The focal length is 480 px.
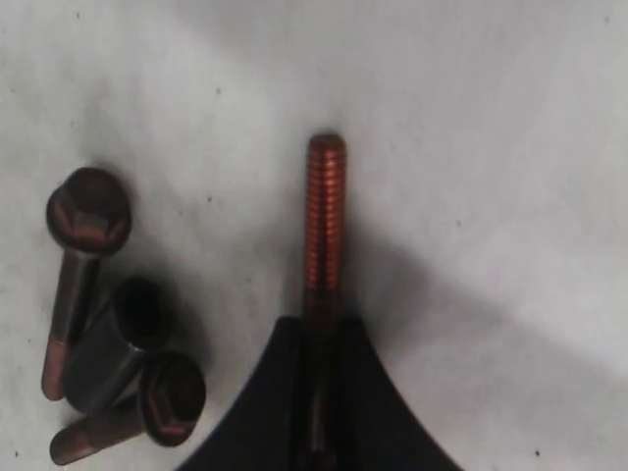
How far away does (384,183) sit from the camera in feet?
0.352

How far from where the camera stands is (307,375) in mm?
114

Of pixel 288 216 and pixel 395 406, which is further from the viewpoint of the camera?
pixel 288 216

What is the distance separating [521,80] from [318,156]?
0.137 ft

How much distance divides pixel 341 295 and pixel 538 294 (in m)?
0.044

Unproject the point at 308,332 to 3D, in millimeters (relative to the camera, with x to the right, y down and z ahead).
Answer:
(-1, 27, 113)

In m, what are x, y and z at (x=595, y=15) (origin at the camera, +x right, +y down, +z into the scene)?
(0.049, -0.035, 0.086)

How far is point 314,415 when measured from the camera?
0.113m

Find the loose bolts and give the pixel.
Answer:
(72, 295)

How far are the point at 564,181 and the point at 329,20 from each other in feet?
0.188

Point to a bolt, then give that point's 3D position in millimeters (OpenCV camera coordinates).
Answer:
(326, 206), at (3, -2, 105)

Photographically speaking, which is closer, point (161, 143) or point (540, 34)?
point (540, 34)

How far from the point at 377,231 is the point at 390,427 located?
4.5cm

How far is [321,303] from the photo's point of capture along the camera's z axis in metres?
0.110

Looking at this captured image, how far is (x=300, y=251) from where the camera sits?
121mm

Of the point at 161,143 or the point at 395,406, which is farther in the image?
the point at 161,143

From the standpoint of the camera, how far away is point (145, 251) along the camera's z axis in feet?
0.447

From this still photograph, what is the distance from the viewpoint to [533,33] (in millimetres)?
89

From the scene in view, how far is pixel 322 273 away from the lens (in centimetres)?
10.9
